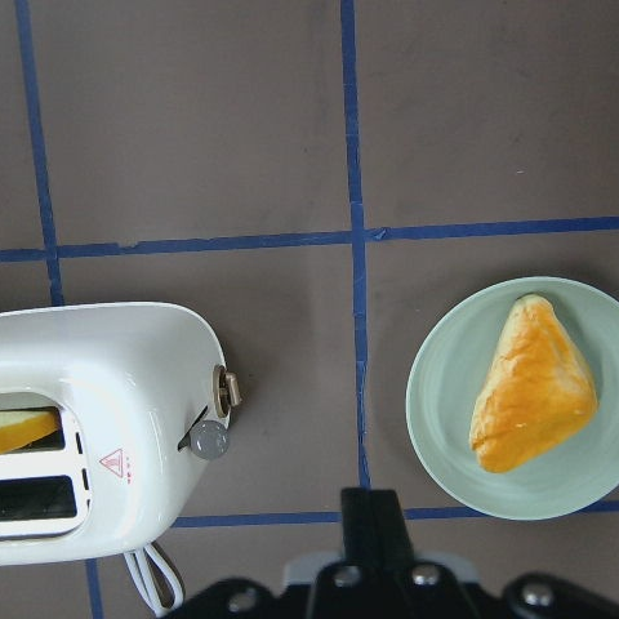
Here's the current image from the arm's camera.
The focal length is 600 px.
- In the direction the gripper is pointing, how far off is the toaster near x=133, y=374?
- 17.9 cm
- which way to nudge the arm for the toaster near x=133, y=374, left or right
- left
